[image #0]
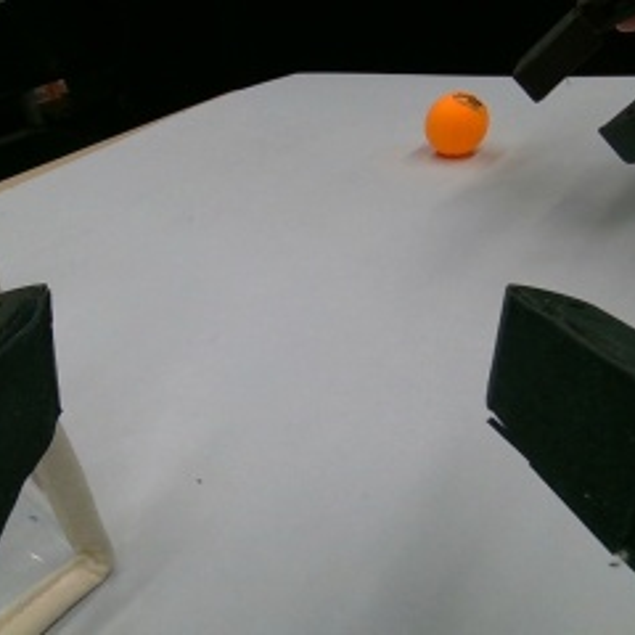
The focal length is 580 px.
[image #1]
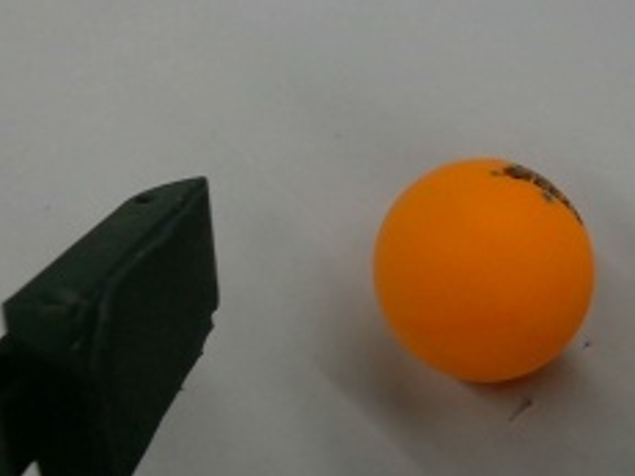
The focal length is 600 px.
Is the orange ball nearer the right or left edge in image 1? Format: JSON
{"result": "right"}
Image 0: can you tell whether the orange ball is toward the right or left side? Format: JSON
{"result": "right"}
